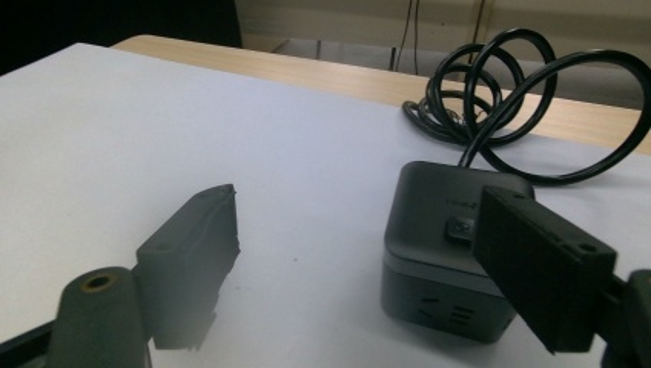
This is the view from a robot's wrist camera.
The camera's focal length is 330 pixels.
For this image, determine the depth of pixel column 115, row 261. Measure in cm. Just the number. 21.0
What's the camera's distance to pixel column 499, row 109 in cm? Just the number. 20.9
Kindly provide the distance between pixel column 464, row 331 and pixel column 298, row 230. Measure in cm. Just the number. 10.9
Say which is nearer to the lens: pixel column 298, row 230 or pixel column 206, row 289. pixel column 206, row 289
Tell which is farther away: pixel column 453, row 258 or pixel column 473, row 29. pixel column 473, row 29
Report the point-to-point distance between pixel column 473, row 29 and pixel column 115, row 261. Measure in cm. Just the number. 133.8
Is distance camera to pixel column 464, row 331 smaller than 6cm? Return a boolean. False
